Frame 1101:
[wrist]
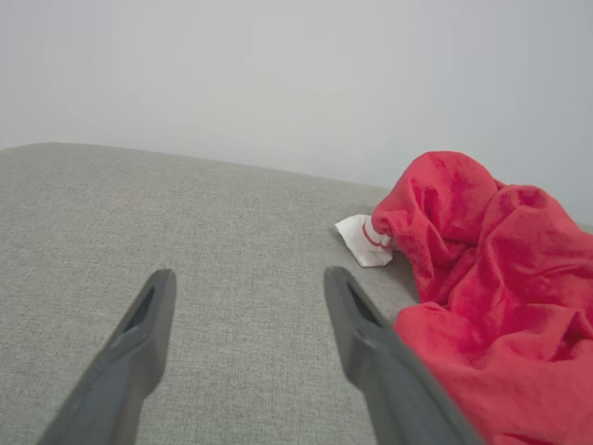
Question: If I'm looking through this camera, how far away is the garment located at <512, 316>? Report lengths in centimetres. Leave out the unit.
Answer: 25.3

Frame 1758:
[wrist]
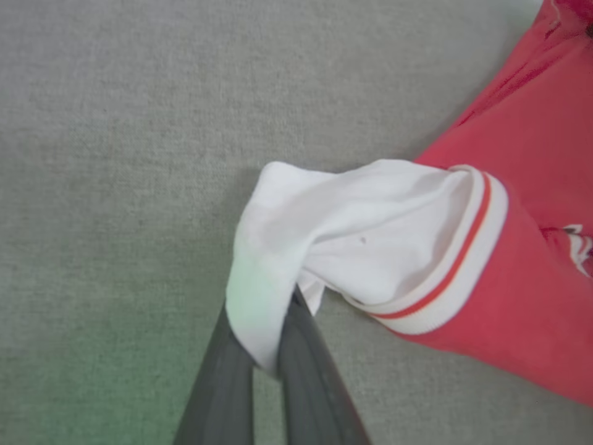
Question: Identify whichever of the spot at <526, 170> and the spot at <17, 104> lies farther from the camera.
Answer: spot at <526, 170>

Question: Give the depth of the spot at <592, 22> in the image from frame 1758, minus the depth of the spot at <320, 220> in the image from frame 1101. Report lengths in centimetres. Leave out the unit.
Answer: -12.7

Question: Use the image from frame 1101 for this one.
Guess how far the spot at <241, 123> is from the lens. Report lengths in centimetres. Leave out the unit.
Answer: 57.7

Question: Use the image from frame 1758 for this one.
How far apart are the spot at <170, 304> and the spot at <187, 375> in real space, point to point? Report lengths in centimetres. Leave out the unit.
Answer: 2.6

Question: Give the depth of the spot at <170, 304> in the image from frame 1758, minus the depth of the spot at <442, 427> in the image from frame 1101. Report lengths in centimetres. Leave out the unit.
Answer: 4.4

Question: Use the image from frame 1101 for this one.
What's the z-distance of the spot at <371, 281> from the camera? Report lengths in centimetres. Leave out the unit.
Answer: 29.2

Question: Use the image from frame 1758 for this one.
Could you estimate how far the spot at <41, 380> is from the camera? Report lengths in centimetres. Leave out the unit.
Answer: 9.2

